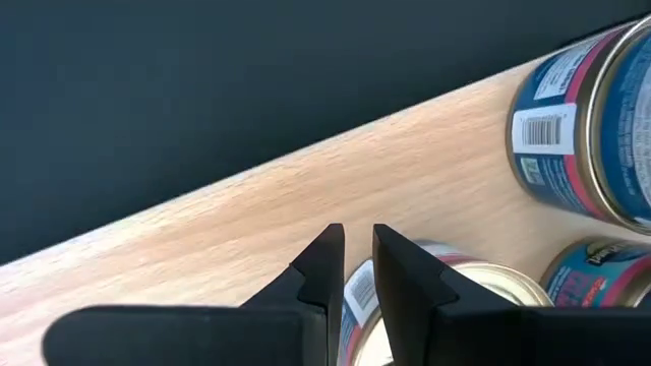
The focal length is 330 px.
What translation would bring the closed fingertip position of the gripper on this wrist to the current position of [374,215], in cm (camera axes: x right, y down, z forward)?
(1.0, -0.6, 3.6)

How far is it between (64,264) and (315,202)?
9.7cm

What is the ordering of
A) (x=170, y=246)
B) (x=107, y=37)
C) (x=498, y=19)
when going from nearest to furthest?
(x=170, y=246) → (x=107, y=37) → (x=498, y=19)

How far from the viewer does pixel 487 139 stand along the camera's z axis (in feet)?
0.504

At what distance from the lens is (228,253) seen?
133 millimetres

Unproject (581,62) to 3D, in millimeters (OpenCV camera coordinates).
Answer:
(96, -47, 124)

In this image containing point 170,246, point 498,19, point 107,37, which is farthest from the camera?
point 498,19

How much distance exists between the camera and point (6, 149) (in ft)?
0.503

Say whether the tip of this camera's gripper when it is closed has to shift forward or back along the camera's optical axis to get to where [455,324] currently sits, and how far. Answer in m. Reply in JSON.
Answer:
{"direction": "back", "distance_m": 0.058}

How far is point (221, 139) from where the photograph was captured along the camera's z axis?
6.82 inches

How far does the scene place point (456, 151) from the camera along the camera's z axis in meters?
0.151

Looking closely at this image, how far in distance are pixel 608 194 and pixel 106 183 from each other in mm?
216

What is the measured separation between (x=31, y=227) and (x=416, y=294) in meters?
0.186

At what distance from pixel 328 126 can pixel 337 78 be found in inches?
1.06

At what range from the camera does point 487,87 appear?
5.93 inches

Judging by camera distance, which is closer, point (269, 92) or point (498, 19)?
point (269, 92)

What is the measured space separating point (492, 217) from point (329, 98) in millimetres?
104

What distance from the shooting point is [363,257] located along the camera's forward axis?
0.146m

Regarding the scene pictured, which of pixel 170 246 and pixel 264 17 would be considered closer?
pixel 170 246

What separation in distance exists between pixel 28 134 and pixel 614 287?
0.888ft

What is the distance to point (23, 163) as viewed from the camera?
0.155m

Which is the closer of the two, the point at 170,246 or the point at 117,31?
the point at 170,246

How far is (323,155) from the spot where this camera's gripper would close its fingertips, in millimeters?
45

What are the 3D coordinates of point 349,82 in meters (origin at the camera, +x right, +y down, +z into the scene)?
(0.012, -0.058, 0.185)

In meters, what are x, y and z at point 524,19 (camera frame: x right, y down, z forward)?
(0.123, -0.104, 0.204)

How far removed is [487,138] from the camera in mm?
154

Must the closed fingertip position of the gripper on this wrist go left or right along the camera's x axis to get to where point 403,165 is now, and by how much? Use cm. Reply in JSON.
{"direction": "right", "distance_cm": 2.3}
